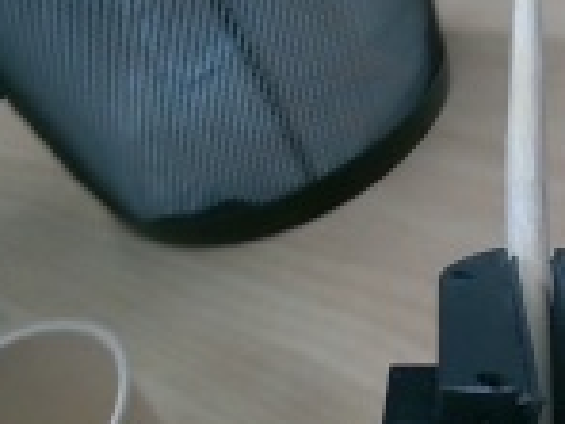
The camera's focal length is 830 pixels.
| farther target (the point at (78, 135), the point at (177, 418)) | The point at (78, 135). |
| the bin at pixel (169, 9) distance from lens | 31.2 centimetres. |
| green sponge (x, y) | Not found. |
